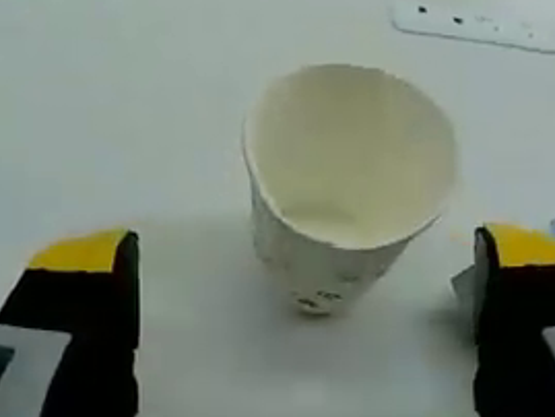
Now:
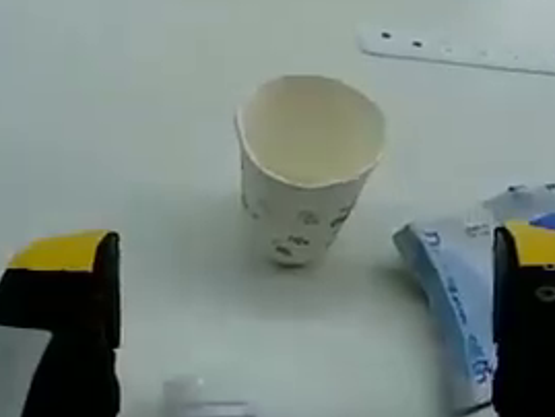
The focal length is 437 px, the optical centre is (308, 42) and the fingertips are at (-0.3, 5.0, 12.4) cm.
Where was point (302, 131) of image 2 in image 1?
[329, 142]
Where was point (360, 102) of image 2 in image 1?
[411, 104]
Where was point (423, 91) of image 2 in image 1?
[468, 78]
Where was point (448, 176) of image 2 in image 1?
[501, 180]
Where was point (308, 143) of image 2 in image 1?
[340, 161]
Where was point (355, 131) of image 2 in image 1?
[409, 144]
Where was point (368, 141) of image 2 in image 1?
[433, 157]
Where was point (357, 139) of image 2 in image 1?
[413, 154]
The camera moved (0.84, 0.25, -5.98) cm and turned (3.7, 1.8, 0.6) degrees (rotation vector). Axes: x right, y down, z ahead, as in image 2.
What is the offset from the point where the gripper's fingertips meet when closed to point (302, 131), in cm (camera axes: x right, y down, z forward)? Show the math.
Same point in image 1: (329, 142)
Lens distortion: small
Without the rotation = (329, 142) rotated by (-3.7, -1.8, -0.6) degrees = (317, 172)
Disparity in y = 172 - 131 = 41 px
Pixels from centre = 172 - 42 = 130 px
Depth = (focal length · move down - pixels from centre · move ahead) / disparity = (437 · 0.25 - 130 · (-5.98)) / 41 = (109.25 - (-777.4)) / 41 = 886.65 / 41 = 21.6 cm
Right of the camera = (x - centre x) · depth / focal length = (302 - 308) · 21.6 / 437 = -0.3 cm
Down from the camera = (y - centre y) · depth / focal length = (131 - 42) · 21.6 / 437 = 4.4 cm
Offset = (right, down, depth) - fingertips = (-0.3, 4.4, 21.6) - (-0.3, 5.0, 12.4) = (0.0, -0.6, 9.2) cm
Between the fingers? no
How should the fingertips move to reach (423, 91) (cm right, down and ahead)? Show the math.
Same point in image 1: (468, 78)
Lens distortion: too large to triangulate
Depth ≈ 36.3 cm
Right of the camera ≈ 9.9 cm
Down from the camera ≈ 4.2 cm
Offset = (right, down, depth) - fingertips = (9.9, 4.2, 36.3) - (-0.3, 5.0, 12.4) = (10.2, -0.8, 23.9) cm
Between the fingers? no
